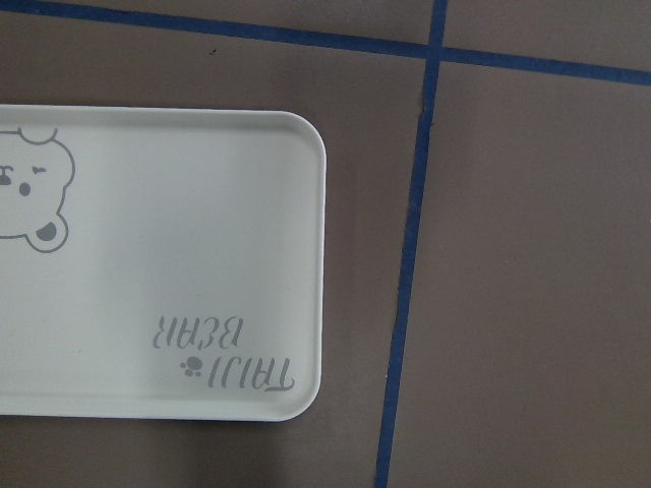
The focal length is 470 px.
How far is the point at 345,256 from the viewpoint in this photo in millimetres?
349

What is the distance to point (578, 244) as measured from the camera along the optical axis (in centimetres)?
35.2

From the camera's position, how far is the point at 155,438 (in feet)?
1.162

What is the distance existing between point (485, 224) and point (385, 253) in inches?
3.08

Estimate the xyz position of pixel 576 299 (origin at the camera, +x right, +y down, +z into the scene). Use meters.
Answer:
(0.188, 0.043, 0.354)

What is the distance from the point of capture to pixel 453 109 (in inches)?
13.61

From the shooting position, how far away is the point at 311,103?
1.127 ft

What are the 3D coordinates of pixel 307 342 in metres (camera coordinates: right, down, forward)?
(-0.014, 0.075, 0.351)

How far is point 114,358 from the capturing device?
0.350 m

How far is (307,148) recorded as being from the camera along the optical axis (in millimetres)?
343

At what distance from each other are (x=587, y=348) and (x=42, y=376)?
1.347 feet

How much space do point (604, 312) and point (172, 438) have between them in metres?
0.340

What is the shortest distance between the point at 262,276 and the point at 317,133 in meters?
0.112

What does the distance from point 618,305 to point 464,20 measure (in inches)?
9.54

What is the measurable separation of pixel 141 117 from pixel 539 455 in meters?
0.392

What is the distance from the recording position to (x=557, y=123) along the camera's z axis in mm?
347

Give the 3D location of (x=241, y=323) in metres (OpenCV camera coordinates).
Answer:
(-0.063, 0.061, 0.350)

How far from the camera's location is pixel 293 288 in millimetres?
349
